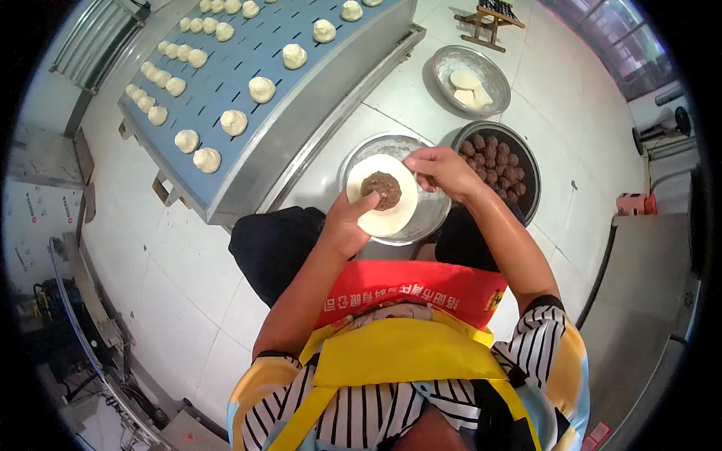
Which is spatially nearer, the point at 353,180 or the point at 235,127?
the point at 353,180

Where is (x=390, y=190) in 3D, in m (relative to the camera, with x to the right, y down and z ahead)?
(0.049, -0.045, 0.314)

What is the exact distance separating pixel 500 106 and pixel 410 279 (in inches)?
36.01

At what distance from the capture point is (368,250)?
816mm

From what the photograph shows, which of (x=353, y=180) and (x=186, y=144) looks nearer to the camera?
(x=353, y=180)

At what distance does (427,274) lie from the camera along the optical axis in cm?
47.9

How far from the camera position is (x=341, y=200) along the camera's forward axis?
1.114 ft

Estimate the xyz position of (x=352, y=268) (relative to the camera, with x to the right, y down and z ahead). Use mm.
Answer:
(-5, 102, 514)

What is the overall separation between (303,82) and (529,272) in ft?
1.997

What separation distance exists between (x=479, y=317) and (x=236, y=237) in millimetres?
569

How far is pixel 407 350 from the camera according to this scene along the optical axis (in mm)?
239

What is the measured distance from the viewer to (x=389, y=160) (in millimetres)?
344

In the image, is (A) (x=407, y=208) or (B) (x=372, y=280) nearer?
(A) (x=407, y=208)

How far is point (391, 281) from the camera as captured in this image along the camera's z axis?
508mm

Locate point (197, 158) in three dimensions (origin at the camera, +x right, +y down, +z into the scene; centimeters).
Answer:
(-39.2, -16.2, 46.2)

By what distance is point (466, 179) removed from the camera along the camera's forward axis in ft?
1.003

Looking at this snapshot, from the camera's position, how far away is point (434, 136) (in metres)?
0.850

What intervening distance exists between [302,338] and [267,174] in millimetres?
473

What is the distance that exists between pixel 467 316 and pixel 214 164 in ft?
2.333

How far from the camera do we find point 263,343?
12.55 inches

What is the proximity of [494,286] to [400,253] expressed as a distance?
386 mm
